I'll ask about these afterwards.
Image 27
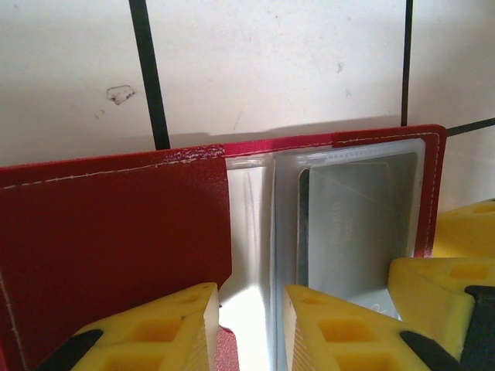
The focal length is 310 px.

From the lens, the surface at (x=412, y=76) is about 12 cm away.
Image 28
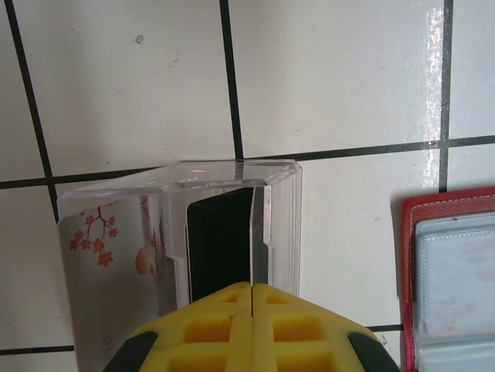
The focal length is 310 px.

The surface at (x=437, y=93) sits 14 cm from the camera.
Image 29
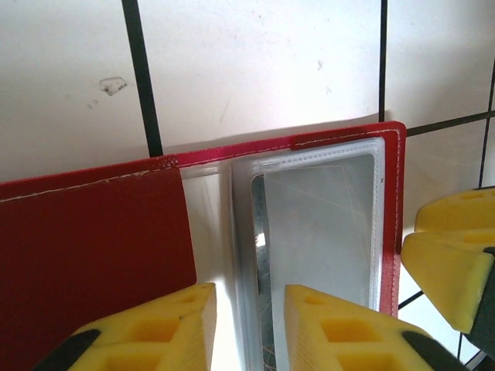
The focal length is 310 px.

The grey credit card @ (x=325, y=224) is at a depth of 12 cm.
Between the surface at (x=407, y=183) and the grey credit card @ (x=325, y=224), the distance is 7 cm.
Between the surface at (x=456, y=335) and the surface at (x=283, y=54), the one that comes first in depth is the surface at (x=283, y=54).
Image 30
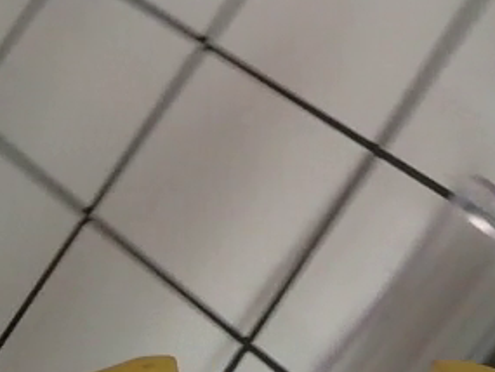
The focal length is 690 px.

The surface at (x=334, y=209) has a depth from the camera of 30 cm.
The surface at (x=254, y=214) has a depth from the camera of 31 cm.
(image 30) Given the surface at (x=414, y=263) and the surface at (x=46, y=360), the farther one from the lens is the surface at (x=46, y=360).
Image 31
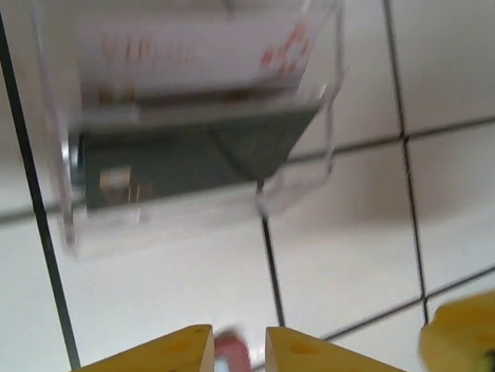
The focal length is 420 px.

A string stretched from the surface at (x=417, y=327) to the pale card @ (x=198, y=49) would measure 21 cm.
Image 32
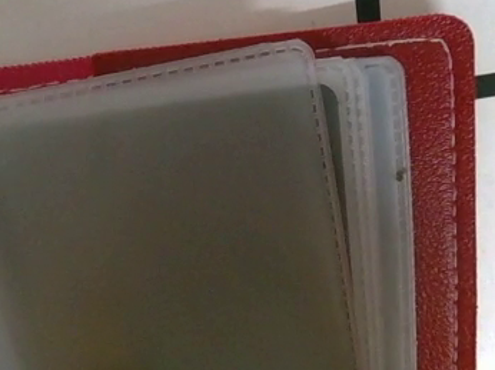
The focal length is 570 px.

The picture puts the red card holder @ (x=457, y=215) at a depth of 9 cm.
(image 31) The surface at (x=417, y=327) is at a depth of 26 cm.
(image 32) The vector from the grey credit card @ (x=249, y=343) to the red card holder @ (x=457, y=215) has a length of 4 cm.
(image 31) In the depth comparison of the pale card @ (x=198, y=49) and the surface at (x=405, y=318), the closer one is the pale card @ (x=198, y=49).
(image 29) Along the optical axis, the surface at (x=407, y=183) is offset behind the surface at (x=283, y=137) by 5 cm.
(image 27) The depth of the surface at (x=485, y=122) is 16 cm.
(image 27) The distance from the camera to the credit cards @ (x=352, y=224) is 11 cm.
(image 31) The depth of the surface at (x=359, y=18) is 23 cm.
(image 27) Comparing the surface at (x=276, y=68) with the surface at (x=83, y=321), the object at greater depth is the surface at (x=276, y=68).
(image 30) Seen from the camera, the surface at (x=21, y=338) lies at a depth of 33 cm.
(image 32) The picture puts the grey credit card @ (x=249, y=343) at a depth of 9 cm.
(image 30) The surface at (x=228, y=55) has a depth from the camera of 33 cm.
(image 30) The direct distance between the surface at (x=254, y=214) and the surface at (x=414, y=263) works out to 7 cm.
